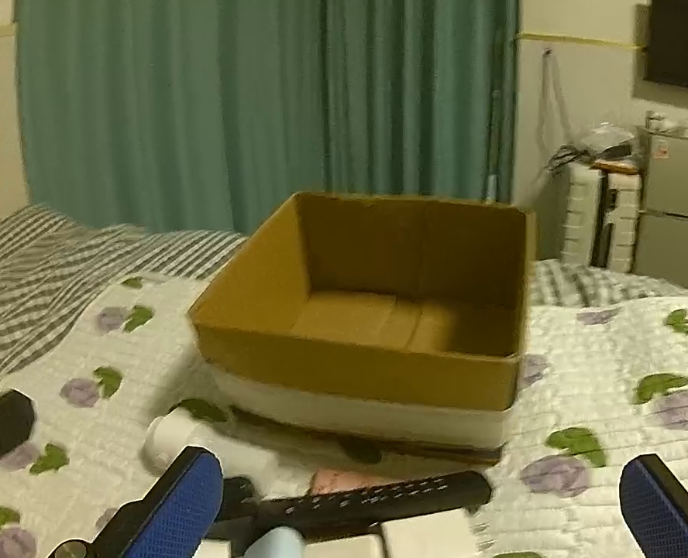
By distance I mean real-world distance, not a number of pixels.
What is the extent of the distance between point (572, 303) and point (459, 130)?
184.4 centimetres

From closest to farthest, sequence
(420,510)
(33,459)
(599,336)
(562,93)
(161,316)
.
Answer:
(420,510) → (33,459) → (599,336) → (161,316) → (562,93)

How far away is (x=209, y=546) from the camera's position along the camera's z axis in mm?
244

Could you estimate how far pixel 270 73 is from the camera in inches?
71.67

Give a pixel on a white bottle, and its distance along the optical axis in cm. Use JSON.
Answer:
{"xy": [184, 433], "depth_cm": 31.6}

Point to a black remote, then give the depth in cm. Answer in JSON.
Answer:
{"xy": [376, 499], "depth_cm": 27.0}

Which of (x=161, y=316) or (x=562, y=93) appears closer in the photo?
(x=161, y=316)

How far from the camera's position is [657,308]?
1.277 ft

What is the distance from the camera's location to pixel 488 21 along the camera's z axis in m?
1.874

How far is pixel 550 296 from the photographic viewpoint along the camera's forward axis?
46.6 cm

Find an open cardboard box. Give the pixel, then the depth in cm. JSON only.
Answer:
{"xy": [362, 368], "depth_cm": 27.3}

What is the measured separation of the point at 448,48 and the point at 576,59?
58.3 centimetres

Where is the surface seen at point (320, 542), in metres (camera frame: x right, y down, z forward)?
(-0.019, 0.153, 0.250)

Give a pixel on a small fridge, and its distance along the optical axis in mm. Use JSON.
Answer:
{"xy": [687, 206], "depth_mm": 1390}

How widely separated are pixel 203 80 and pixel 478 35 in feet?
4.022

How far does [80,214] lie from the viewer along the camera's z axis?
1.176m

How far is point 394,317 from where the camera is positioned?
1.474 ft

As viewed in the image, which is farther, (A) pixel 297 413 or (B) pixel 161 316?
(B) pixel 161 316

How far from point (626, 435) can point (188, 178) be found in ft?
4.866

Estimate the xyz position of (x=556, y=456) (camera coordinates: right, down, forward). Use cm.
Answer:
(14.6, 12.4, 29.4)

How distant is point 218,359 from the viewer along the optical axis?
312mm
